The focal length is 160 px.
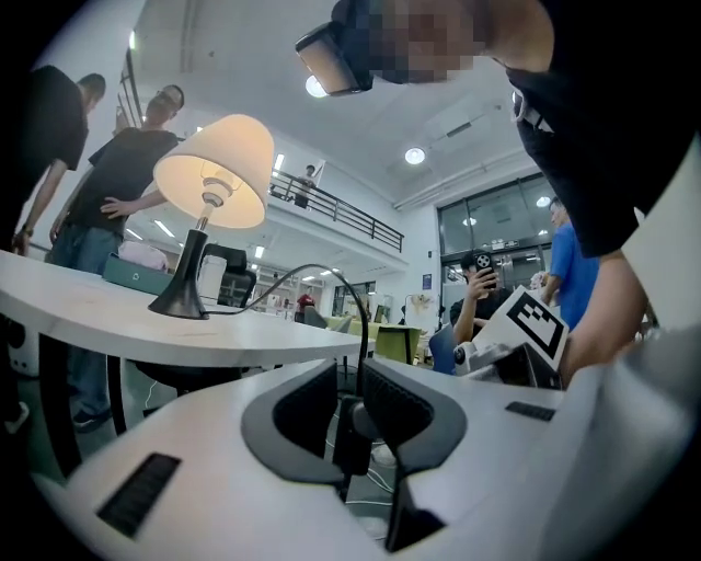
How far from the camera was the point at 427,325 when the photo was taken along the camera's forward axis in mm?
3820

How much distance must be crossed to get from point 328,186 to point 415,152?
243.0 cm

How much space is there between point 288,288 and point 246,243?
2.124 m

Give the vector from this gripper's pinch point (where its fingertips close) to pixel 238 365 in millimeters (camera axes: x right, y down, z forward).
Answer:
(-97, 14, -2)

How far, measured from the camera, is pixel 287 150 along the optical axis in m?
3.828

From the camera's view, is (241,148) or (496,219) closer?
(241,148)

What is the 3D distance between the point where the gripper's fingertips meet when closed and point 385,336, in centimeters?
171.3

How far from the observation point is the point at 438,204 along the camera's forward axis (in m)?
4.557

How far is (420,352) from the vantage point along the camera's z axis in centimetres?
299.3

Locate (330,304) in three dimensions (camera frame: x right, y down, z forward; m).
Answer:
(-0.706, 0.795, 5.534)

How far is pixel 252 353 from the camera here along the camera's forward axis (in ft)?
0.388

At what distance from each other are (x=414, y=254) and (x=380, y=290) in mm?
1639

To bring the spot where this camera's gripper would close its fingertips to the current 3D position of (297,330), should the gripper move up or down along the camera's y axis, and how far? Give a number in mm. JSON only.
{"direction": "down", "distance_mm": 37}

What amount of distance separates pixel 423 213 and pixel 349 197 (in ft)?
7.849

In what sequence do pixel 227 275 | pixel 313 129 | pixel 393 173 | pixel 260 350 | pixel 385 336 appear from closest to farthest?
pixel 260 350, pixel 227 275, pixel 385 336, pixel 313 129, pixel 393 173

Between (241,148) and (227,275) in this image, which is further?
(227,275)

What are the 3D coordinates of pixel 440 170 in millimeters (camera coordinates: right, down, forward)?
(2644, -3257, 4025)

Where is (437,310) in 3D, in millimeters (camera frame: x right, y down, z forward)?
(2099, 733, 3741)

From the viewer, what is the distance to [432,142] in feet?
10.795

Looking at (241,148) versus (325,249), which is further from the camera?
(325,249)

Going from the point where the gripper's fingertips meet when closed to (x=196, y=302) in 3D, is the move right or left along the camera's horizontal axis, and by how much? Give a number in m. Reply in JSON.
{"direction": "left", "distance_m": 0.239}

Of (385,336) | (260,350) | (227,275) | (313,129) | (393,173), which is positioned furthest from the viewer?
(393,173)

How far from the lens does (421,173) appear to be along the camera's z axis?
449.5 centimetres

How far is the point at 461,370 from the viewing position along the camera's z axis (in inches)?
5.15

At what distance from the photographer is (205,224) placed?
0.216m

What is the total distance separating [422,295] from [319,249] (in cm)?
295.8

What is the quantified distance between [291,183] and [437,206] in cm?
428.4
